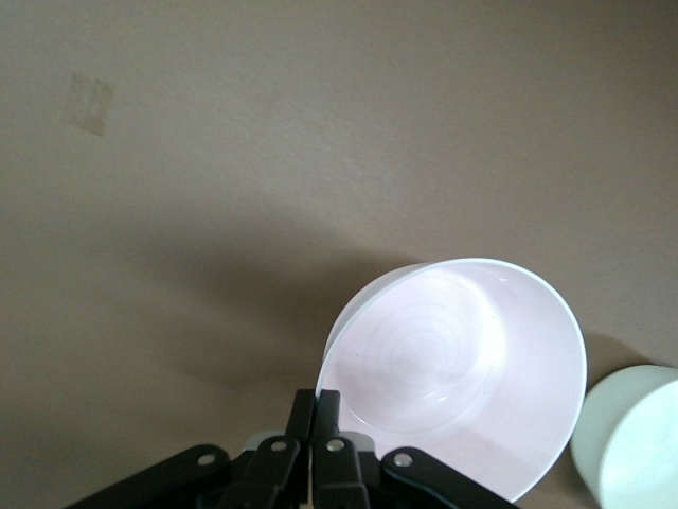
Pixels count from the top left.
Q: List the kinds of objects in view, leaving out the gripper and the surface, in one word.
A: Cups
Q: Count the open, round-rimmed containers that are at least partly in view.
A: There are two open, round-rimmed containers.
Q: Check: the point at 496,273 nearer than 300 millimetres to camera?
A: yes
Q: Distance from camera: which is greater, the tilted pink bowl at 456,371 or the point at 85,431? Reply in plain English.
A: Of the pair the tilted pink bowl at 456,371 and the point at 85,431, the one farther out is the point at 85,431.
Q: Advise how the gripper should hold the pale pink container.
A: Pinch its thin rim gently between the jaws so that it doesn't bend or slip.
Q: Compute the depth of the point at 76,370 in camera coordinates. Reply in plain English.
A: The point at 76,370 is at a depth of 244 millimetres.
